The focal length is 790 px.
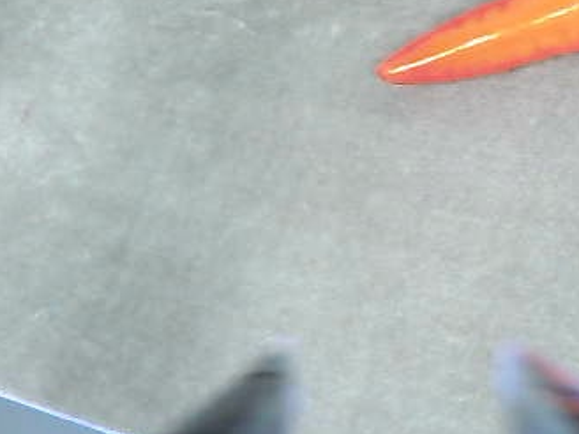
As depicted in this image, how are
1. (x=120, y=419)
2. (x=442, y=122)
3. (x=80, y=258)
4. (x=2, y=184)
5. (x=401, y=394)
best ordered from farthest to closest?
1. (x=2, y=184)
2. (x=80, y=258)
3. (x=120, y=419)
4. (x=442, y=122)
5. (x=401, y=394)

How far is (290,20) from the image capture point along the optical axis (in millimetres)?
420

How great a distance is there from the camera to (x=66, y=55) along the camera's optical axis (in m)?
0.48

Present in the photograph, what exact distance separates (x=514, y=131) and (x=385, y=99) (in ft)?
0.22

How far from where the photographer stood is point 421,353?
1.119 feet

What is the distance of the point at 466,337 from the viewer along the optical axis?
334mm

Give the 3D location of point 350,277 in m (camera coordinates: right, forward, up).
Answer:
(0.028, 0.365, -0.028)

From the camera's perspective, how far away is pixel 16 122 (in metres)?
0.48

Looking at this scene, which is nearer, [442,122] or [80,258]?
[442,122]

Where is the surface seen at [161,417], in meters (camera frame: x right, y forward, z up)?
(-0.059, 0.386, -0.094)

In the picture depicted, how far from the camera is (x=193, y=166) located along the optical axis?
41.8cm

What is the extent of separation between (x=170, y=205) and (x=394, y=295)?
13.1cm

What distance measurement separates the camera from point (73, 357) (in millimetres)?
416

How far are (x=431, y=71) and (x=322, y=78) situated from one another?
0.07 metres

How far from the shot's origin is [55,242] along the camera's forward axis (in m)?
0.44

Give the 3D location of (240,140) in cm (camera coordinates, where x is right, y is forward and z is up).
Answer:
(-2.4, 41.1, 3.9)

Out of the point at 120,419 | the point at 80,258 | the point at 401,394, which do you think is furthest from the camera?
the point at 80,258

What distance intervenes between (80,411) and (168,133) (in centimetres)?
14.6

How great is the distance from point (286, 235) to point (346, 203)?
33mm

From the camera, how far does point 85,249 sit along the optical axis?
432mm

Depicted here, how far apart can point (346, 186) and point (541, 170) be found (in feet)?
0.30

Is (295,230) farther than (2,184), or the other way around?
(2,184)

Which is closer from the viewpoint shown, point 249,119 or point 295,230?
point 295,230
